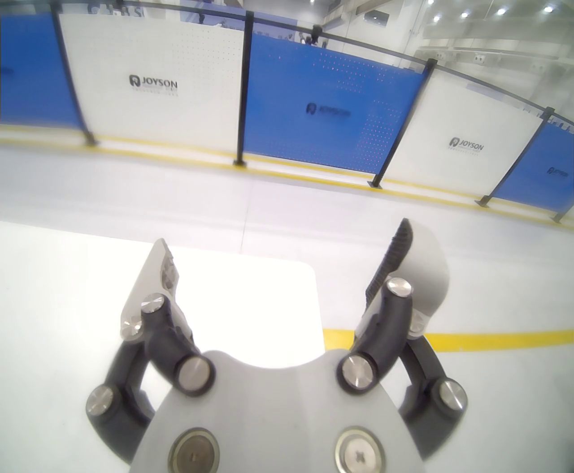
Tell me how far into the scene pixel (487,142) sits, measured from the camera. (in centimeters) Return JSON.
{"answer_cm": 199.0}
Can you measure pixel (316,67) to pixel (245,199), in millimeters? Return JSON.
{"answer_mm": 1171}
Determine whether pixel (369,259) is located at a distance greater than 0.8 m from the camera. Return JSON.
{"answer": true}
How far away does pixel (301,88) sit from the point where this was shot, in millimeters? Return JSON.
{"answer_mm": 1724}
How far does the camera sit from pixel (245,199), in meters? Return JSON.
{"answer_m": 1.670}
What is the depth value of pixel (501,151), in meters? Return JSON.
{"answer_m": 2.035}
